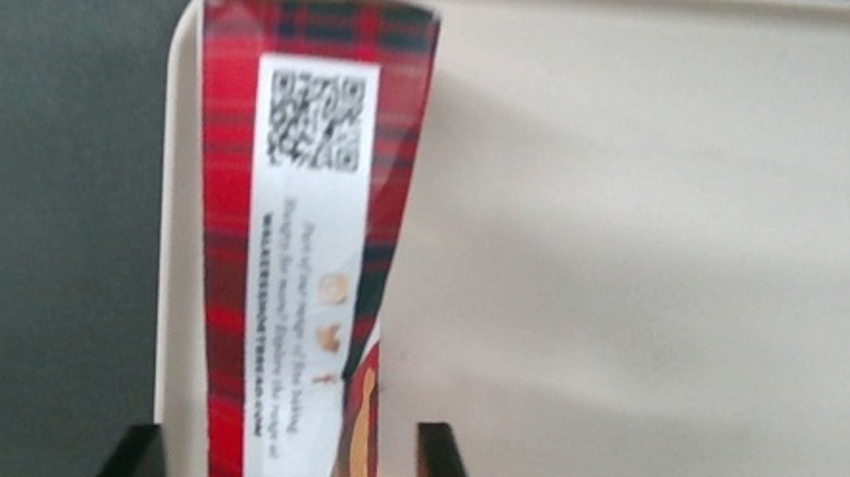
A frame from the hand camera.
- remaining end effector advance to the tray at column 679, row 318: 7.5 centimeters.
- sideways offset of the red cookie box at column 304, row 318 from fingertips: 0.6 centimeters right.
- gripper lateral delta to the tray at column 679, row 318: 12.2 centimeters right.
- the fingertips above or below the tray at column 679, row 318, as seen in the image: Below.
